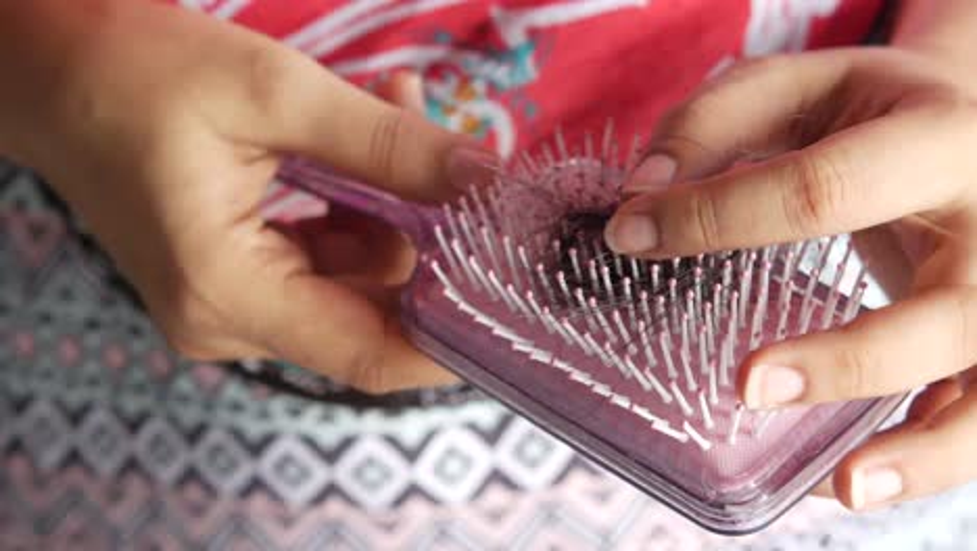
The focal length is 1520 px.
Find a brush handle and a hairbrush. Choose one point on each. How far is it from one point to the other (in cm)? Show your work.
Brush handle: at (360, 197), depth ≈ 37.5 cm
Hairbrush: at (623, 330), depth ≈ 31.4 cm
Offset across the image ≈ 6.7 cm
Depth offset = 37.5 − 31.4 = 6.1 cm
Distance = √(offset across the image² + depth offset²) = √(6.7² + 6.1²) = 9.1 cm
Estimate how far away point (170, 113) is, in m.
0.362
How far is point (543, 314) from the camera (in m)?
0.321
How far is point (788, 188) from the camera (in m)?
0.296
